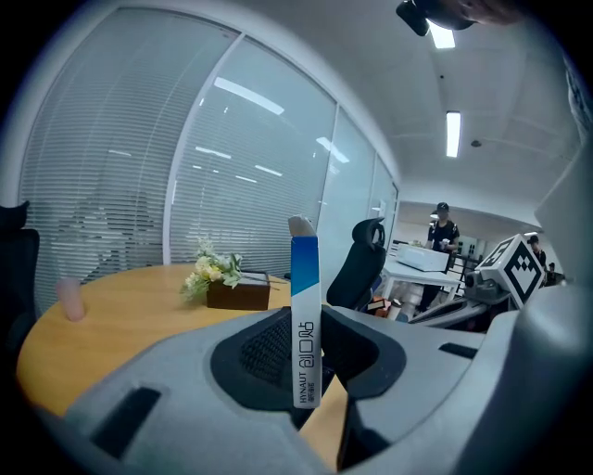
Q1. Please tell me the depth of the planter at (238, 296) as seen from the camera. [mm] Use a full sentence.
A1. Along the camera's viewing axis, the planter at (238, 296) is 403 mm out.

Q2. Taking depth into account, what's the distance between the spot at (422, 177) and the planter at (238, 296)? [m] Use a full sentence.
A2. The segment joining the spot at (422, 177) and the planter at (238, 296) has a length of 4.440 m.

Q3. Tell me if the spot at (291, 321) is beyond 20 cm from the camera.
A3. no

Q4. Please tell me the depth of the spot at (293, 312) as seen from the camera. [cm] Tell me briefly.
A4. The depth of the spot at (293, 312) is 9.6 cm.

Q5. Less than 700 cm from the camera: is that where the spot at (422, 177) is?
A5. yes

